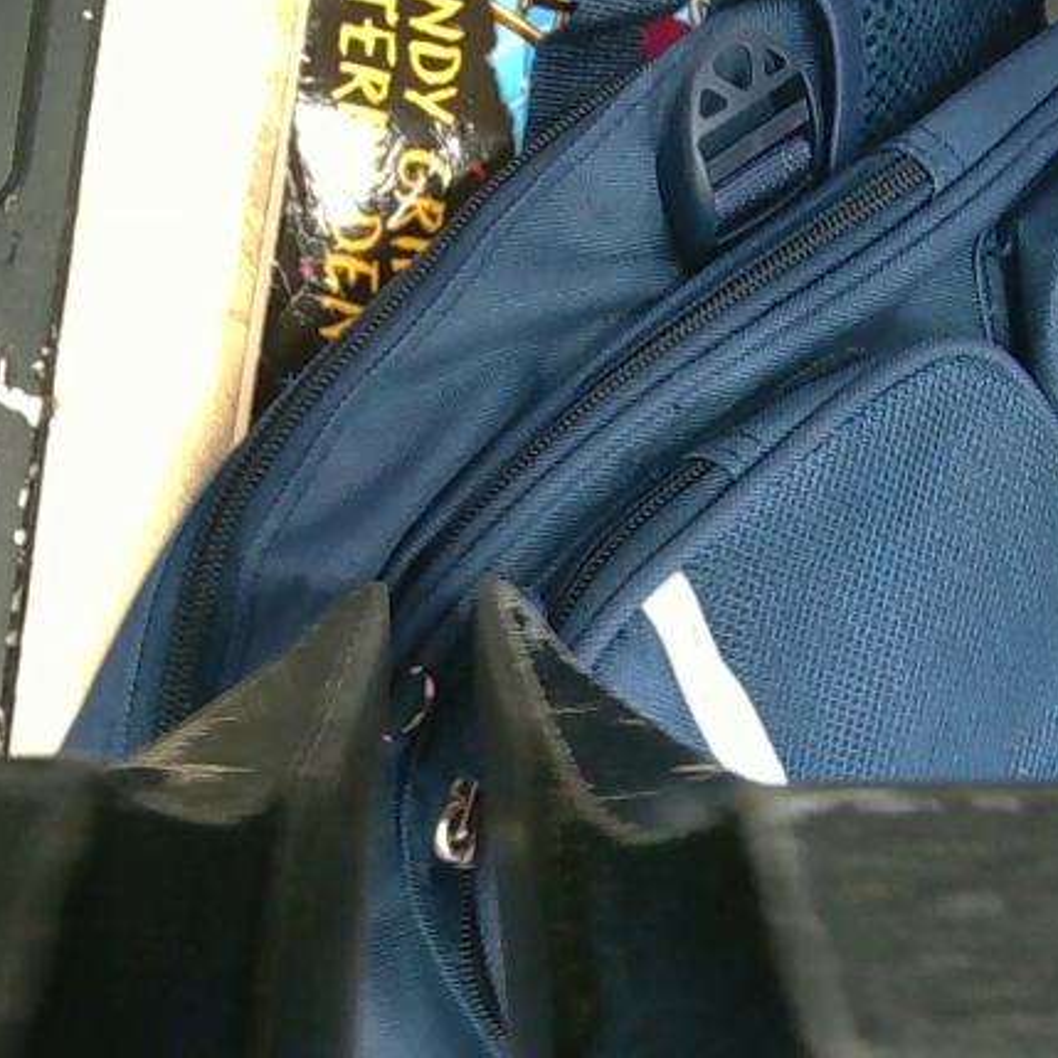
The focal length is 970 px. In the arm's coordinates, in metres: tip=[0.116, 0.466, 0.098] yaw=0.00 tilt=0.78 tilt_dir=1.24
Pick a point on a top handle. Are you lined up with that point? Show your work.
Top handle: pixel (834, 28)
Where the gripper would land, going straight down: (426, 595)
Error right in the image ≈ 0.088 m
Error up in the image ≈ 0.097 m
Image right, in the arm's axes = (cos(yaw), sin(yaw)) = (cos(0.00), sin(0.00)) = (1.000, 0.000)
Image up, in the arm's axes = (-sin(yaw), cos(yaw)) = (0.000, 1.000)
Move = error right · image right + error up · image up = 0.088 · (1.000, 0.000) + 0.097 · (0.000, 1.000) = (0.088, 0.097) m
Goal = tip + move = (0.116, 0.466) + (0.088, 0.097) = (0.204, 0.563) m
Distance to move = √(0.088² + 0.097²) = 0.131 m
Lined up (within 0.02 m)? 0.131 ≥ 0.02, so no
